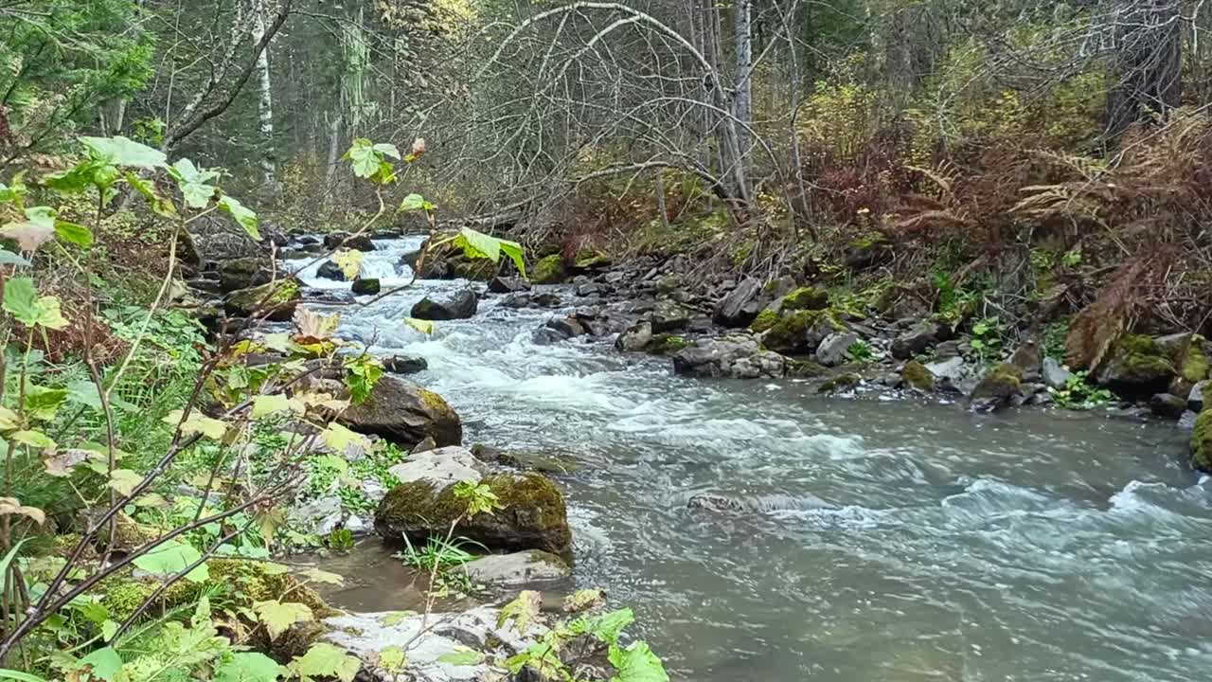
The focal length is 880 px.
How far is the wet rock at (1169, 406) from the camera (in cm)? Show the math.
Endpoints: (1148, 406), (1186, 406)
Physical size: about 31.4 cm
Apparent size = 1186 - 1148 = 38 px
Distance = focal length * physical size / apparent size = 880 * 31.4 / 38 = 727.2 cm
